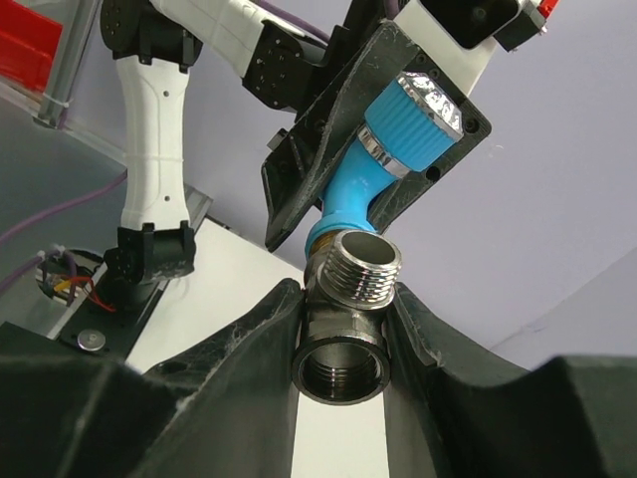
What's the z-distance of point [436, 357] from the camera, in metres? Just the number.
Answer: 0.079
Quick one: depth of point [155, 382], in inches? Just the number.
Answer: 1.7
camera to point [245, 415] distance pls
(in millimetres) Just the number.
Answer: 64
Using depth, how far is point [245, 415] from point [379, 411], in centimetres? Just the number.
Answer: 72.4
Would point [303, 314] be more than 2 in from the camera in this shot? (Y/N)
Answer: Y
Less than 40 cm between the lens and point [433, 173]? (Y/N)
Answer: Y
